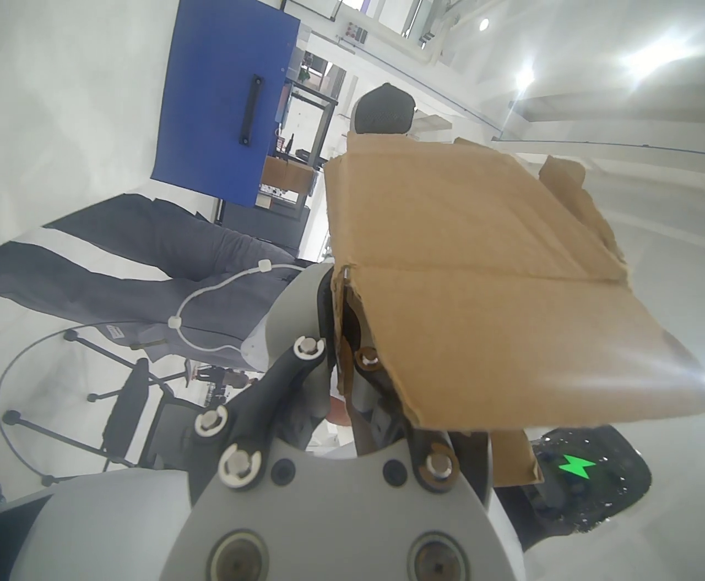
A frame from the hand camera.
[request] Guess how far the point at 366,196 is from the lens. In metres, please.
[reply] 0.095 metres
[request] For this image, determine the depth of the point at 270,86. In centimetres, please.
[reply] 54.4 centimetres
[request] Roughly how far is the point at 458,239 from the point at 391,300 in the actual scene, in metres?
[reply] 0.033 metres
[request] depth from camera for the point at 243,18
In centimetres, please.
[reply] 48.1 centimetres
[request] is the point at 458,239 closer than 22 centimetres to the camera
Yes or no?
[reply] yes
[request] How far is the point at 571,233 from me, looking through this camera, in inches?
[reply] 3.5 inches
